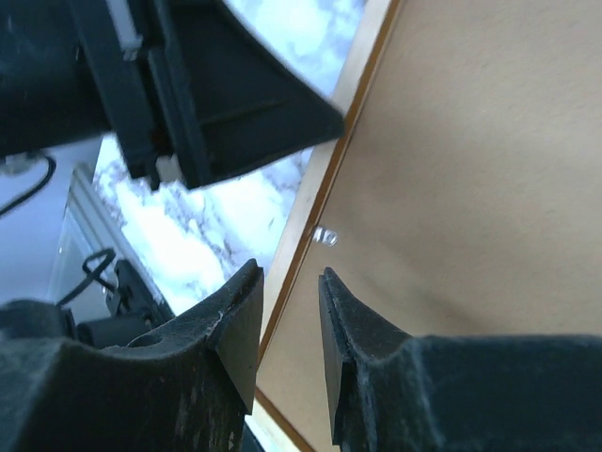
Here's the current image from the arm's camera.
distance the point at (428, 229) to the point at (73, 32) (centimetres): 16.2
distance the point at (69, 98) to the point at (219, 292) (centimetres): 8.2
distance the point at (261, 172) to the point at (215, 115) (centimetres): 13.2
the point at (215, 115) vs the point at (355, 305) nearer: point at (355, 305)
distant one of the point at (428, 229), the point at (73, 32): point at (428, 229)
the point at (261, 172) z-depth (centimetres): 27.2
